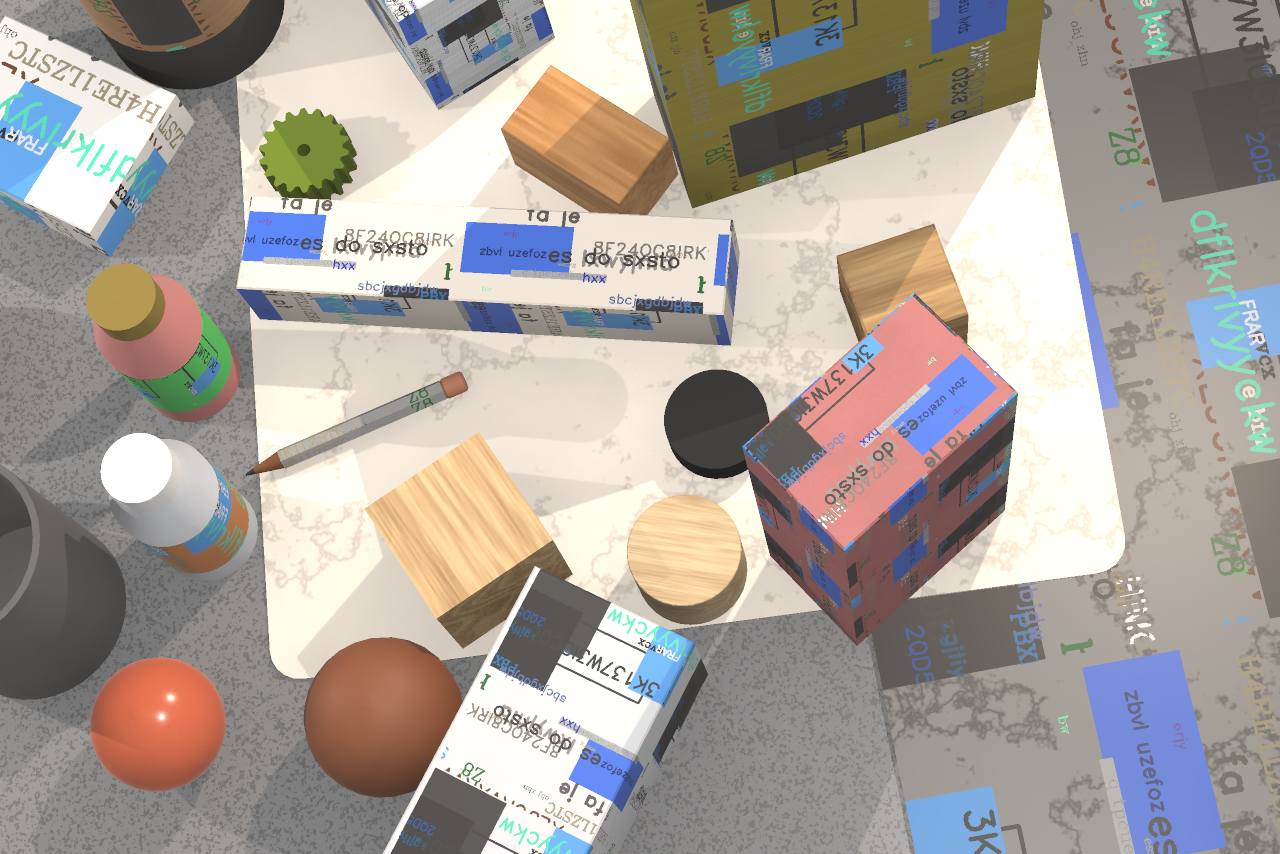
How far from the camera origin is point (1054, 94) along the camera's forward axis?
1.835 m

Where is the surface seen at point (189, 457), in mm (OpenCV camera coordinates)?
(-188, 13, 972)

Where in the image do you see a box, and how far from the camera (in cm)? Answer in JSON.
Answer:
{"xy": [491, 269], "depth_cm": 102.3}

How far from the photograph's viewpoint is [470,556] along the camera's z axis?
96.6 centimetres

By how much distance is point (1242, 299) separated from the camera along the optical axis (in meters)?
1.766

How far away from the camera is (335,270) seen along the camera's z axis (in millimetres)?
1031

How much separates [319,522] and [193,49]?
0.754 ft

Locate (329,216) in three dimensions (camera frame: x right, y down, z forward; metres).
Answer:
(-0.139, -0.094, 1.040)

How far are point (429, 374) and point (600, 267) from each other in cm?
9.8

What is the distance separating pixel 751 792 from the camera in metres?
0.982

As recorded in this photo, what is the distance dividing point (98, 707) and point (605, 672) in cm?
21.7

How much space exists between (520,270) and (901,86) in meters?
0.184

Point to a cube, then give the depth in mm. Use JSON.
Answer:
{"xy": [899, 276], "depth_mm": 996}

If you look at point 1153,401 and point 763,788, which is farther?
point 1153,401

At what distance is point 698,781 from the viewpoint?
3.234 feet

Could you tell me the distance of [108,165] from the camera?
107.4cm

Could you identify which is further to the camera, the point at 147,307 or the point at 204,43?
the point at 204,43

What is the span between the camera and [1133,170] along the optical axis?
1.808 meters
